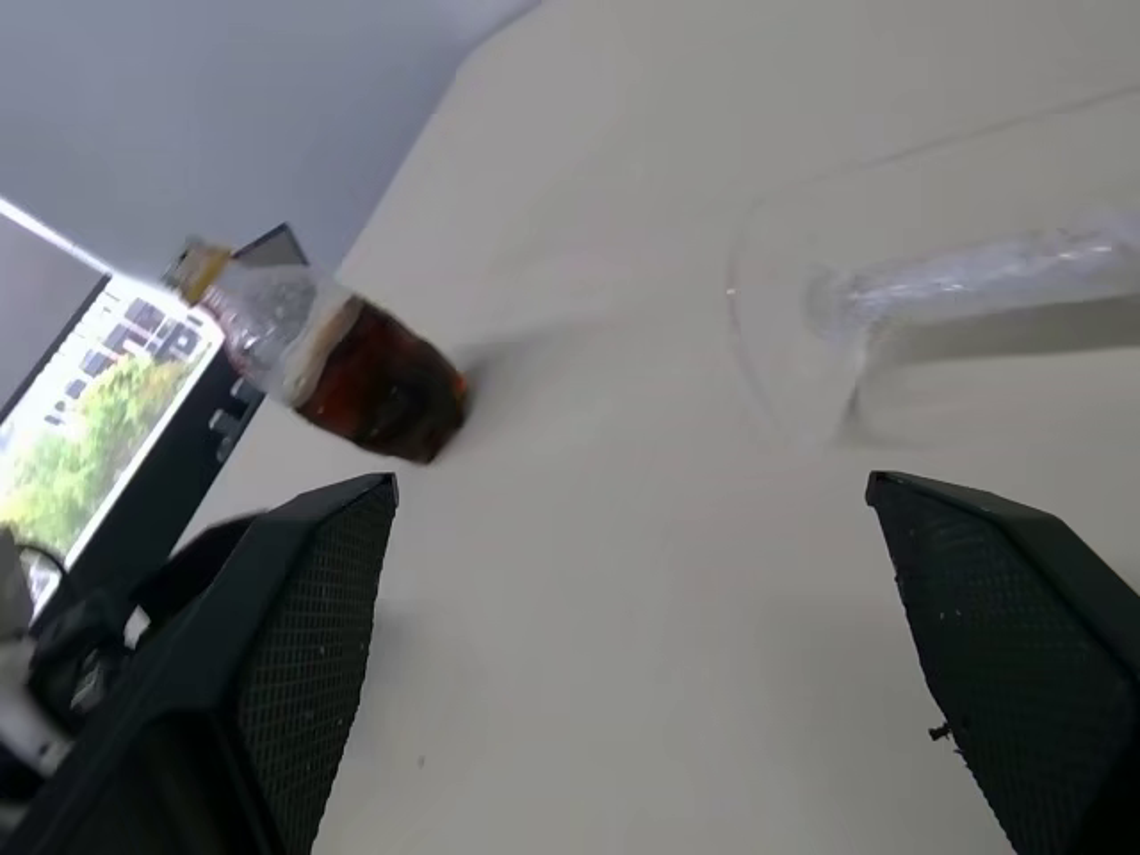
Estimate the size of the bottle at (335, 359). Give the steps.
True size ≈ 15.0 cm
Edge pixels: (175, 263), (455, 431)
Size in pixels = sqrt((455 - 175)^2 + (431 - 263)^2) = 327 px
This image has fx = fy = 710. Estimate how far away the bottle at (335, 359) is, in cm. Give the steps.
Distance = focal length * true size / size in pixels = 710 * 15.0 / 327 = 32.6 cm
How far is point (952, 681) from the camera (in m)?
0.081
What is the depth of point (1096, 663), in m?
0.060
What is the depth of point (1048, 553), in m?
0.070
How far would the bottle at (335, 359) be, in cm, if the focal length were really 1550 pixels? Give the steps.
Distance = focal length * true size / size in pixels = 1550 * 15.0 / 327 = 71.1 cm
